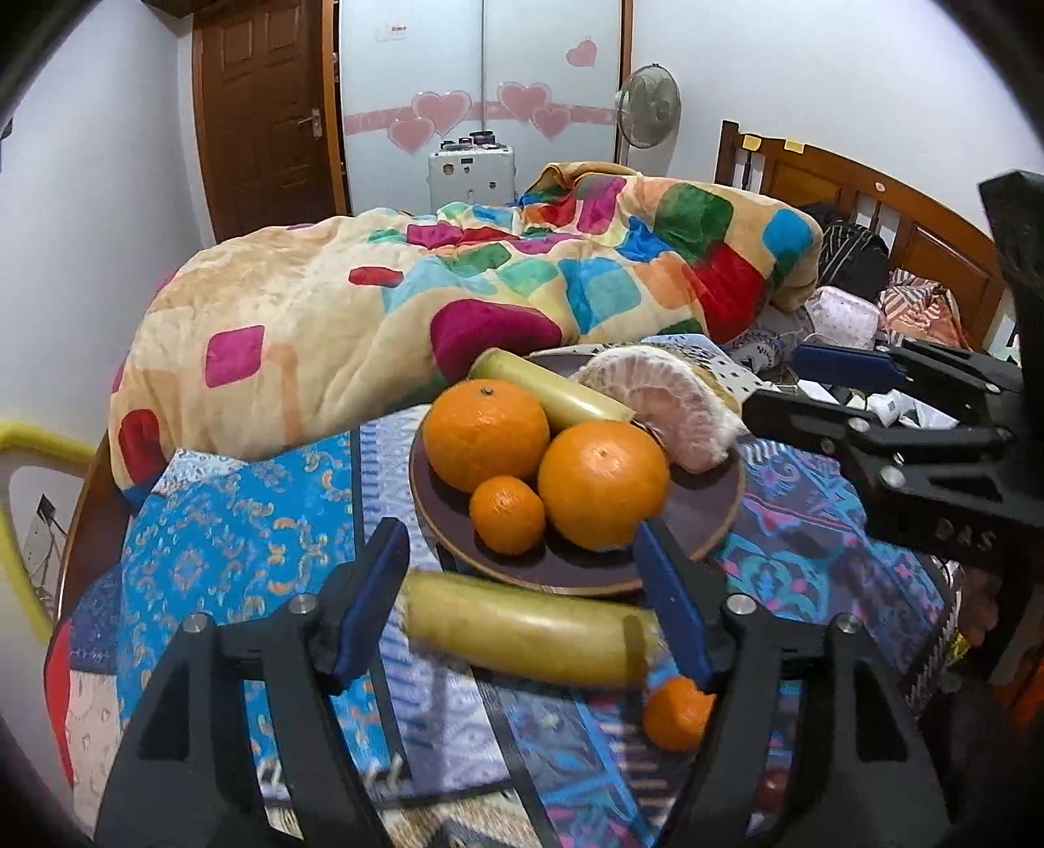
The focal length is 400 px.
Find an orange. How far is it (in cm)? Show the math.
Pixel: (603, 478)
Edges: (556, 529), (646, 433)
Apparent size = sqrt((646 - 556)^2 + (529 - 433)^2) = 132 px
True size: about 6.1 cm
Depth = focal length * true size / apparent size = 400 * 6.1 / 132 = 18.5 cm
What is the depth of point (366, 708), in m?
0.13
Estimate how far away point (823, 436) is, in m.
0.10
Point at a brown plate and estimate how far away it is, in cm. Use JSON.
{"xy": [701, 507], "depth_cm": 19.7}
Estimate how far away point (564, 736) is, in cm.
12.5
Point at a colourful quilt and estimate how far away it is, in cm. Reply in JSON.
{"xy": [284, 336], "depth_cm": 41.8}
